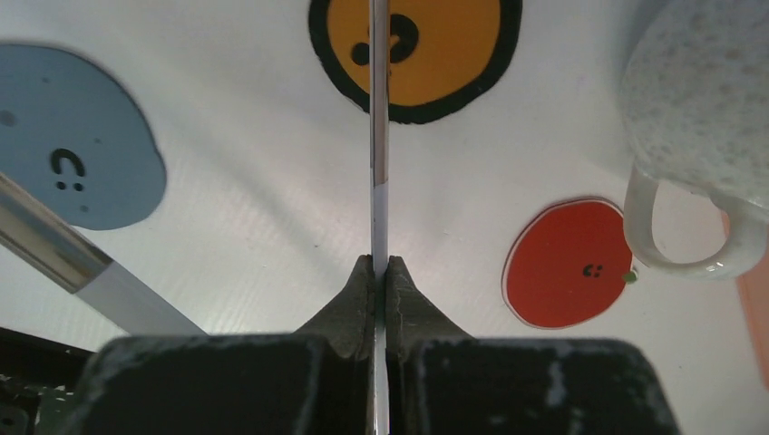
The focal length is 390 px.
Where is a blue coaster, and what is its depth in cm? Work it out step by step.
Pixel: (81, 158)
Edges: (82, 58), (82, 227)
Apparent span = 227 - 58 = 169 px
True span ≈ 8.2 cm
Distance = focal length * true span / apparent span = 390 * 8.2 / 169 = 18.9 cm
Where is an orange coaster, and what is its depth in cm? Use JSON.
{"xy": [569, 258], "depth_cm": 22.6}
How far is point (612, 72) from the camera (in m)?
0.18
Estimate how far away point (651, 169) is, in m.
0.18
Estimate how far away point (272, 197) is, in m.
0.20
